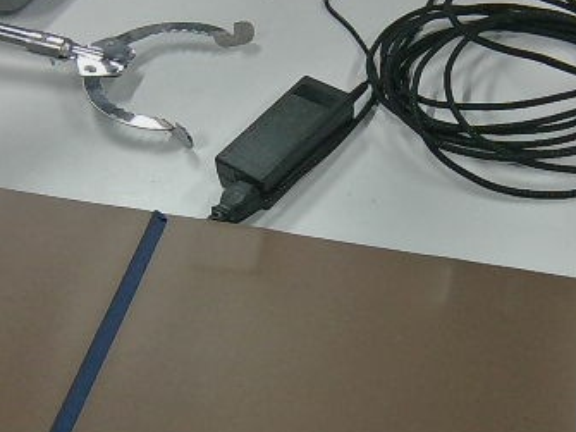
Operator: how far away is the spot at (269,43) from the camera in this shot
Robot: About 68.6 cm.
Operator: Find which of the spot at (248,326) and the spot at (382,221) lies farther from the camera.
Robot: The spot at (382,221).
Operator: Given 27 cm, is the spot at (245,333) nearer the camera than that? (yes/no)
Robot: No.
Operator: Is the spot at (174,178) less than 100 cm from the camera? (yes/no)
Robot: Yes.
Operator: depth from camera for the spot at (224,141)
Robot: About 61.0 cm.
